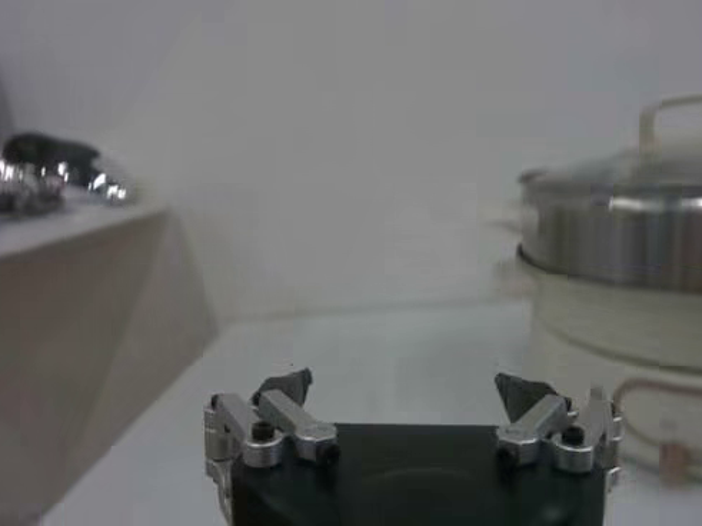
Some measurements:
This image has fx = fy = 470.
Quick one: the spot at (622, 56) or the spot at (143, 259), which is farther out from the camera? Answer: spot at (143, 259)
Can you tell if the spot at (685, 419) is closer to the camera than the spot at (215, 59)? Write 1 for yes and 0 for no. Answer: 1
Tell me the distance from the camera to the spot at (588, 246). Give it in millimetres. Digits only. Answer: 341
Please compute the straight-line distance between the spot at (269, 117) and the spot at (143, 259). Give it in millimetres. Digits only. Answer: 318
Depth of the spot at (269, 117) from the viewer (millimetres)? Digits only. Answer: 726
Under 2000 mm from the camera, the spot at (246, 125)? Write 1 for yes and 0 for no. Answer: 1
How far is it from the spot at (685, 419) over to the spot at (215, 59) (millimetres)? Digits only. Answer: 723
